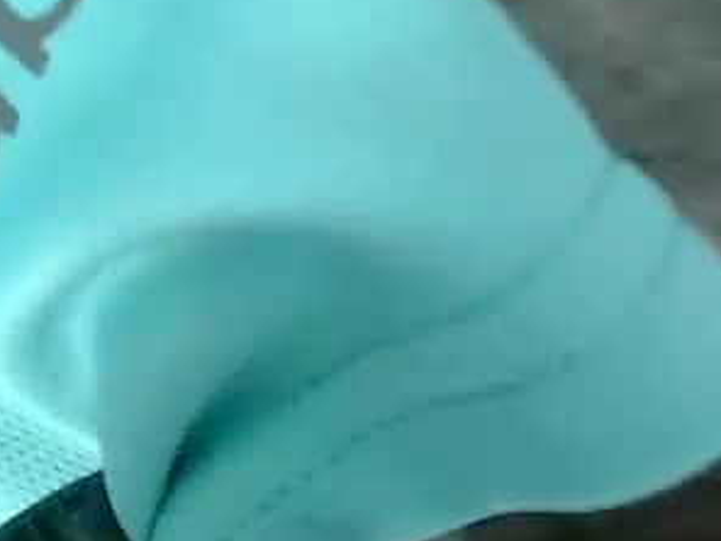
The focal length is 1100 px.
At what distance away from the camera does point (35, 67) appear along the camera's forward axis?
0.428ft

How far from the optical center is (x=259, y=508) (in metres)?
0.126

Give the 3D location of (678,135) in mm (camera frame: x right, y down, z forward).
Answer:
(40, -17, 147)

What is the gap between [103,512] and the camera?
122mm

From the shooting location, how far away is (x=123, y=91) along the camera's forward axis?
12.9 cm

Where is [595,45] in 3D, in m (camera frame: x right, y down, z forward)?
(0.028, -0.027, 0.141)

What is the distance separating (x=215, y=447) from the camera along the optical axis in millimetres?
129

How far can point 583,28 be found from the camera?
14.0cm

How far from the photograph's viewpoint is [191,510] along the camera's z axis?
0.125m

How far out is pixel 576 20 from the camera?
5.47 inches

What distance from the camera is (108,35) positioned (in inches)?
5.01
